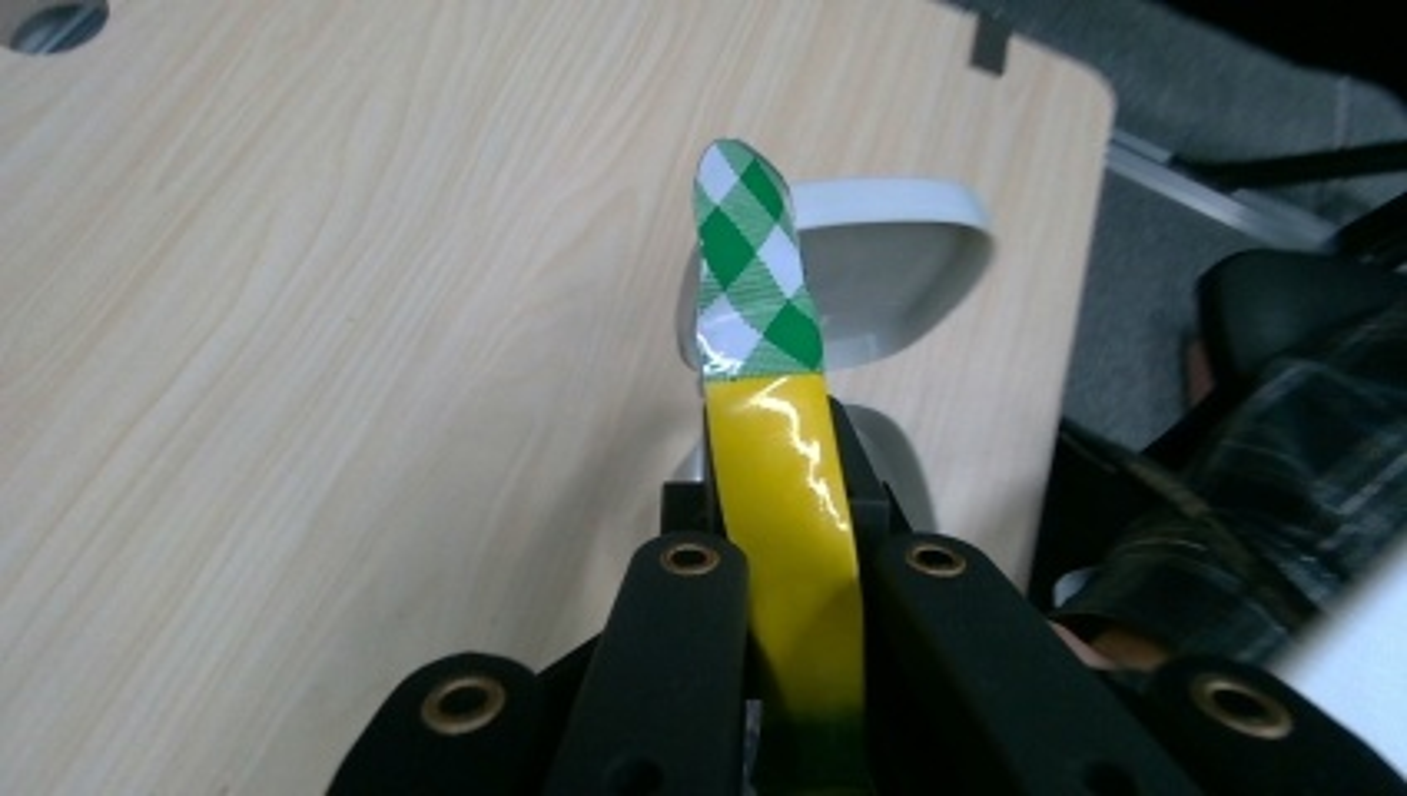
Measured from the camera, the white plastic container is 185 mm away.
